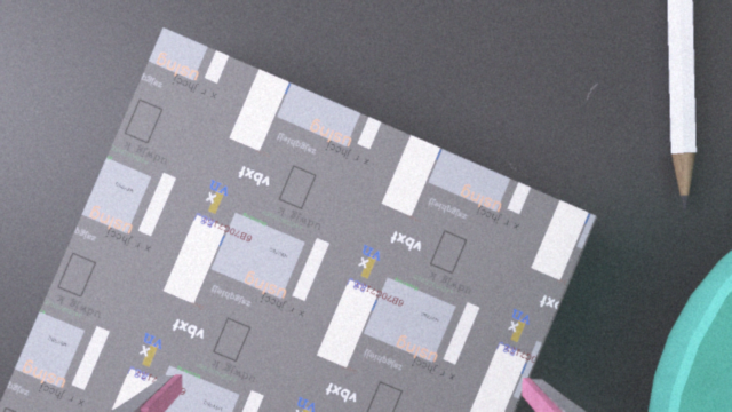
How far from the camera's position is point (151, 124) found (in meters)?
0.197

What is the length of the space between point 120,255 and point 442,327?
0.109 metres

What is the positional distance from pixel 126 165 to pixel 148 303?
4.6 cm

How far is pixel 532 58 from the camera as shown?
231 mm

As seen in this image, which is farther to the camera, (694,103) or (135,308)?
(694,103)

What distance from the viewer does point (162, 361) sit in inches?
7.77

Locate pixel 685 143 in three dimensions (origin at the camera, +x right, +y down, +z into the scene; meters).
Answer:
(0.120, -0.023, 0.224)

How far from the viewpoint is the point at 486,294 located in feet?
0.660

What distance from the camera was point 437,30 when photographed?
230mm

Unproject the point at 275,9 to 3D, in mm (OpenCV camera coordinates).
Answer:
(-35, -75, 228)

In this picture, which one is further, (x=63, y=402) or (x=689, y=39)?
(x=689, y=39)

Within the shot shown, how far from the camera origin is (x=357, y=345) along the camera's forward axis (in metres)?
0.200

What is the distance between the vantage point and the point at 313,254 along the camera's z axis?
199mm

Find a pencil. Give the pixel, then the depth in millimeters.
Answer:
(682, 93), 224 millimeters

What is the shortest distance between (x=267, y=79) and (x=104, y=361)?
0.107 metres

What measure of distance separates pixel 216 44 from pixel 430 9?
0.083m

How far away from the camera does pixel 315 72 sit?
228 millimetres
